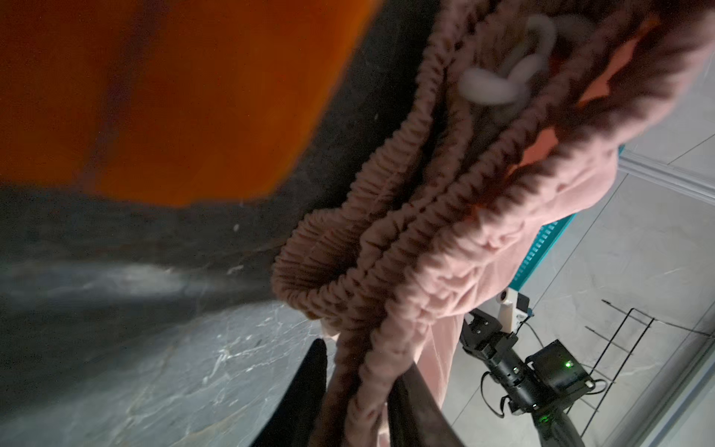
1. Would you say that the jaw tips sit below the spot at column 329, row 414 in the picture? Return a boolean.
False
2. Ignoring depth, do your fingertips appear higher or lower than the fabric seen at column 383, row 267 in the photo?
Lower
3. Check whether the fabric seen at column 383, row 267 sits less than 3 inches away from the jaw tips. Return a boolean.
True
